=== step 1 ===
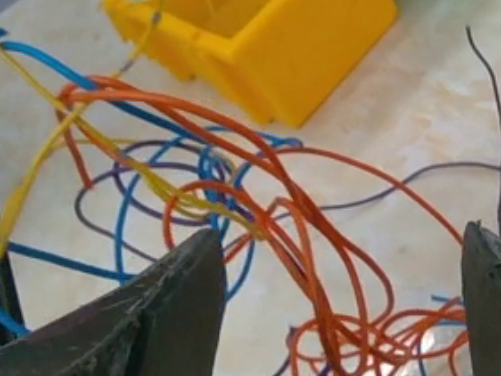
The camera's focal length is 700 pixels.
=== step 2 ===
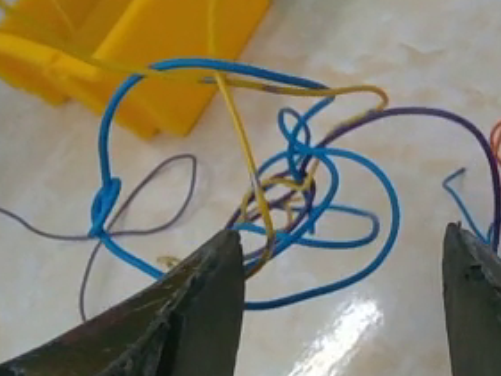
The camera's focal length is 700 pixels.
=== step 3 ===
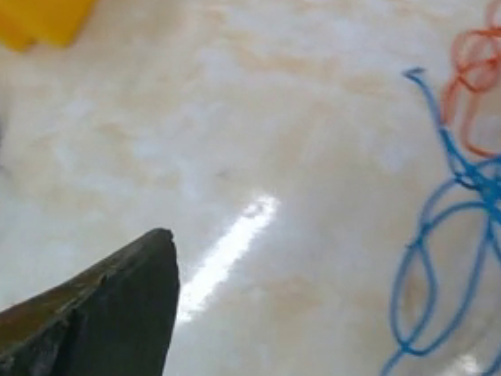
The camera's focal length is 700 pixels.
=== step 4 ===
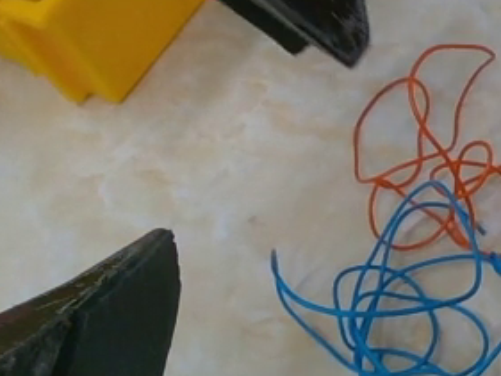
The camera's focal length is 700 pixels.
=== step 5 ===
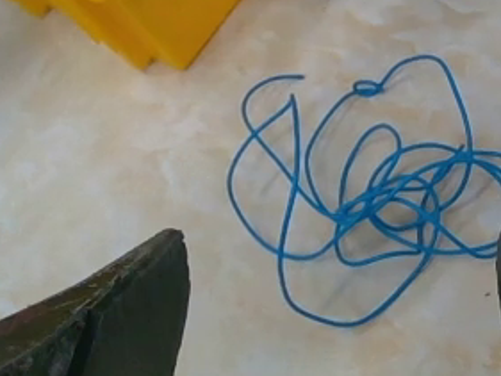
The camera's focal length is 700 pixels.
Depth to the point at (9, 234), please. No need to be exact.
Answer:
It's about 0.36 m away.
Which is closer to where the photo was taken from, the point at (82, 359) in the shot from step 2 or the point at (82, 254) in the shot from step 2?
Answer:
It looks like the point at (82, 359) in the shot from step 2 is nearer.
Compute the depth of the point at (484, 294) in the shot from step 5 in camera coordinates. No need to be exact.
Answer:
About 0.26 m.
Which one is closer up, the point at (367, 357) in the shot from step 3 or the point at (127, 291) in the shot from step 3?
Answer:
Should be the point at (127, 291) in the shot from step 3.
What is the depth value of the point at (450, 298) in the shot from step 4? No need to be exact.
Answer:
Approximately 0.28 m.
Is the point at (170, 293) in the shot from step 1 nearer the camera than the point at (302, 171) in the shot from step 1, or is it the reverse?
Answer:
That's the point at (170, 293) in the shot from step 1.
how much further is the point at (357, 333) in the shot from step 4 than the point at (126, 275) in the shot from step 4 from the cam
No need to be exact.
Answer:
The point at (357, 333) in the shot from step 4 sits 0.16 m further back.
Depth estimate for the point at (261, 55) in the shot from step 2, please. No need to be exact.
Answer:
Approximately 0.40 m.
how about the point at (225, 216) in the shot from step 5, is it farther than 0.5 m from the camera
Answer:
No.
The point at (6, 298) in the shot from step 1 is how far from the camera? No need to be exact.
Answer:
Close to 0.46 m.
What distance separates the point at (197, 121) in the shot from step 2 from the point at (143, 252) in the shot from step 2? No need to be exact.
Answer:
It's about 0.08 m.
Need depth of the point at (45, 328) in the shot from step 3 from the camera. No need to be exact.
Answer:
0.10 m or so.
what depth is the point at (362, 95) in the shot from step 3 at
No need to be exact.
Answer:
Approximately 0.28 m.
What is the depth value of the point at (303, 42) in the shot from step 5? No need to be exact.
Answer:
The point at (303, 42) in the shot from step 5 sits about 0.34 m away.
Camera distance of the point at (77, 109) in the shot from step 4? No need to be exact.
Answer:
Its depth is about 0.40 m.
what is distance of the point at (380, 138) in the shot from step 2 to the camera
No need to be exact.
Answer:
0.34 m or so.
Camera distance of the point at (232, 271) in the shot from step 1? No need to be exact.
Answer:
0.38 m.
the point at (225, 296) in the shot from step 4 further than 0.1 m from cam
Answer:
Yes.
